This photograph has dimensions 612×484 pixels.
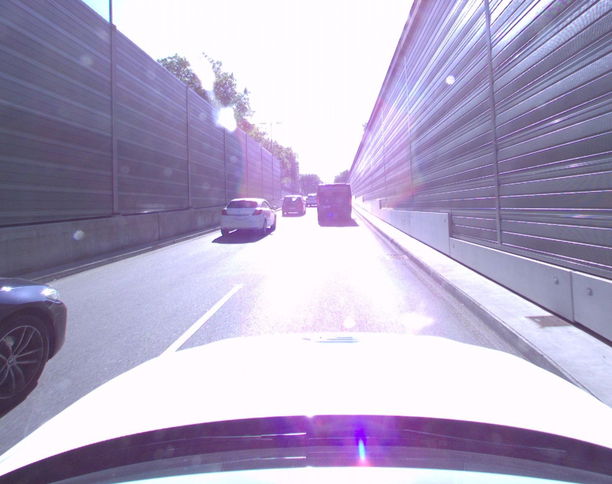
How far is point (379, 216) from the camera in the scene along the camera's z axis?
787 inches

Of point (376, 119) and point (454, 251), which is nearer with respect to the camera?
point (454, 251)

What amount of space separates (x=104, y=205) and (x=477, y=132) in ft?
29.3

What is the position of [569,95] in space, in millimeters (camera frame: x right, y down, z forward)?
(2685, -1465, 3363)

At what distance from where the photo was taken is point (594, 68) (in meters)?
2.98

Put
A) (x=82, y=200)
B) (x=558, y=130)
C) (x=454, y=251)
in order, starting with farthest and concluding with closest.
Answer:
(x=82, y=200), (x=454, y=251), (x=558, y=130)

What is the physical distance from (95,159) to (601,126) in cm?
1002

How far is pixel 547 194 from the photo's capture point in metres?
3.95

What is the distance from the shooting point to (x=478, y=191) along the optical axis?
19.4ft

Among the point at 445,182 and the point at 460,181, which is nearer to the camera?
the point at 460,181

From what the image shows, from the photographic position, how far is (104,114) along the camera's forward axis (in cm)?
940

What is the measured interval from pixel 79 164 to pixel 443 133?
8.40 metres

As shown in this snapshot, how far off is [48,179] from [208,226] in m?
8.84

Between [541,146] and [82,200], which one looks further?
[82,200]

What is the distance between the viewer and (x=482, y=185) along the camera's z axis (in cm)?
577

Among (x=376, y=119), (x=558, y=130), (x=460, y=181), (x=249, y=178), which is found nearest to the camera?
(x=558, y=130)

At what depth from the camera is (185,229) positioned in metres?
14.1

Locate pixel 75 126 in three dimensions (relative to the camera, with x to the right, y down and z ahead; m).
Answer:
(-5.29, -2.65, 8.39)

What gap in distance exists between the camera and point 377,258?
28.4ft

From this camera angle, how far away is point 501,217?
17.0ft

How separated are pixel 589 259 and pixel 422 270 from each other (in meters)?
3.82

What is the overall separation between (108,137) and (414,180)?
8703 millimetres

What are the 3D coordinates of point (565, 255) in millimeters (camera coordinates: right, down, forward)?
(2778, 142, 3742)
